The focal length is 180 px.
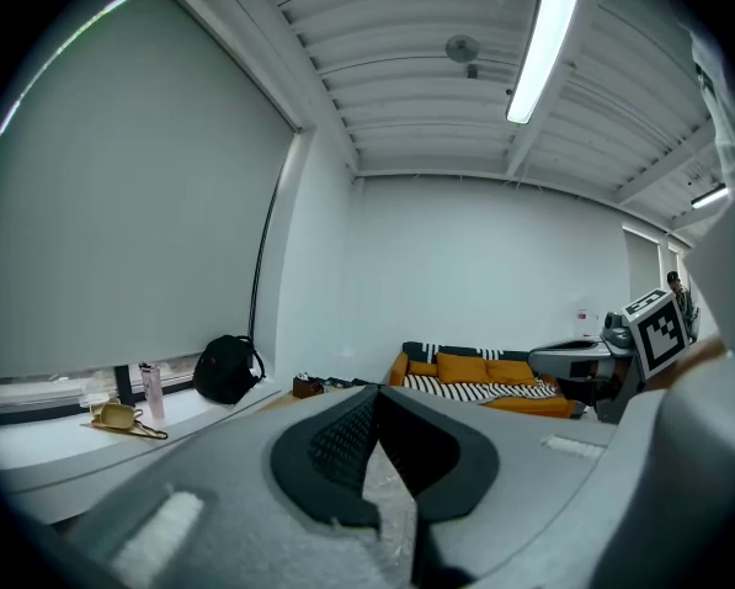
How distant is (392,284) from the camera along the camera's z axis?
2.126 meters

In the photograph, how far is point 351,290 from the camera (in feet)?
7.374

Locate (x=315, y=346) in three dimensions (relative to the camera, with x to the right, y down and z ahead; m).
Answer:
(-0.513, 0.517, 1.775)

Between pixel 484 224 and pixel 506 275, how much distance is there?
63.8cm

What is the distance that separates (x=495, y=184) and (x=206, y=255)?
2.953 metres

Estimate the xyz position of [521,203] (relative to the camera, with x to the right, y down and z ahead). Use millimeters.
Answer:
(1875, -1125, 1755)

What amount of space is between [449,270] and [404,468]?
212.6 centimetres

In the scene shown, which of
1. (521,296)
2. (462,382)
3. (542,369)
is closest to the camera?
(542,369)

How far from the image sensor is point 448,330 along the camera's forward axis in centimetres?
192.3

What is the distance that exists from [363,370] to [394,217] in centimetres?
189.4

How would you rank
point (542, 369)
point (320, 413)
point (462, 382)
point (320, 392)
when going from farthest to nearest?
point (462, 382)
point (320, 392)
point (542, 369)
point (320, 413)

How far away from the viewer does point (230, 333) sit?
3.706ft

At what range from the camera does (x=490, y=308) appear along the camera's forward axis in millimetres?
1815

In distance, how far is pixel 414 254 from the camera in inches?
81.97

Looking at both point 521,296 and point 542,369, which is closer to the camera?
point 542,369

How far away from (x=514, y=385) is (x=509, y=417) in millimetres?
1964

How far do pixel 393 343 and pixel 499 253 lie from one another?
159.9 centimetres

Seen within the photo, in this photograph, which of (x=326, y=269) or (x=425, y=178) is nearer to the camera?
(x=326, y=269)

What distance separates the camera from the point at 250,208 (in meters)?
1.164

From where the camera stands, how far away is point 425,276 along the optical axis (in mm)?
2034

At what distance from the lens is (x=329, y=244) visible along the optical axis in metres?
1.866

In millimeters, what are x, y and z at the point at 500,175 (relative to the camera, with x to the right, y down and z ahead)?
(1562, -1423, 1702)
